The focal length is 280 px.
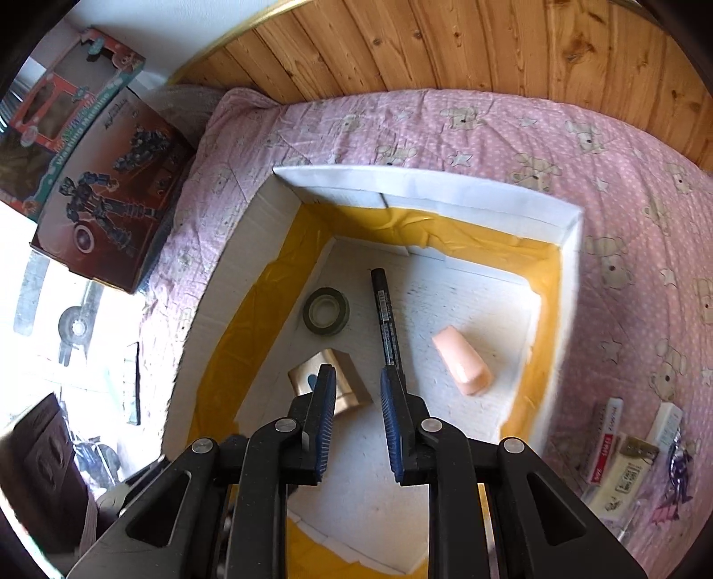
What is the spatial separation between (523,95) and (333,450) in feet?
1.744

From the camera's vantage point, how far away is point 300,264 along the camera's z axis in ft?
0.860

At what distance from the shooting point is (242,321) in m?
0.219

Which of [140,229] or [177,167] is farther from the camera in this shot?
[177,167]

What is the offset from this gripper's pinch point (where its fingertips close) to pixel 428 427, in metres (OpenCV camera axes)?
(0.021, 0.003, -0.052)

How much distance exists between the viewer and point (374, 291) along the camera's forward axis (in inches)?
10.15

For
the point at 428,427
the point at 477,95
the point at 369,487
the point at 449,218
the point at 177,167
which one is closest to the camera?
the point at 428,427

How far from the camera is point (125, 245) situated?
477mm

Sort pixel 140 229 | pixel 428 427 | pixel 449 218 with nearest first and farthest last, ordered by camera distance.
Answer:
pixel 428 427 → pixel 449 218 → pixel 140 229

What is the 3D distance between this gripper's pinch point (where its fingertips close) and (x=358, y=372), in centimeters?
12.1

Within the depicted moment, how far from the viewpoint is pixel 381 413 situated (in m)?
0.227

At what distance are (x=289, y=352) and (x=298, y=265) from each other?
0.091 metres

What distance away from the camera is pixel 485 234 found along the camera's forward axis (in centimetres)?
16.8

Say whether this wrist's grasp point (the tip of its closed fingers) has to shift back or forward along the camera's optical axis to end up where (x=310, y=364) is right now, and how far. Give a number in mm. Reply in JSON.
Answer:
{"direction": "forward", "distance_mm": 85}

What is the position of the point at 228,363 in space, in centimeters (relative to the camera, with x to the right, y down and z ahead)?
(-11.0, 5.3, 21.4)

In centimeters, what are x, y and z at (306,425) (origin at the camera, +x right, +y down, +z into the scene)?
(-1.6, 4.0, 8.2)

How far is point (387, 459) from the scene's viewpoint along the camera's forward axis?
21.2 centimetres

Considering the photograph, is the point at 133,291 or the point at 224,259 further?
the point at 133,291

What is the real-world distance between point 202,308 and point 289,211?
11.2 centimetres

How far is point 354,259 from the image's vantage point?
0.282 metres

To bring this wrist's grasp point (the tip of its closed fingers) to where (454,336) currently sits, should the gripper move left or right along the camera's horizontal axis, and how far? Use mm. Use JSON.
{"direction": "right", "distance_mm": 72}

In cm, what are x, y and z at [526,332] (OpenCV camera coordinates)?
(14.4, 2.6, 19.8)

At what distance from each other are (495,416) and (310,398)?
16.9 centimetres

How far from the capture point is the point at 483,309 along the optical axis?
22.0cm

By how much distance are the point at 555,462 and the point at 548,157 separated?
31.9 cm

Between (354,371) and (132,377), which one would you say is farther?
(132,377)

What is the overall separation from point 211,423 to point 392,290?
0.214m
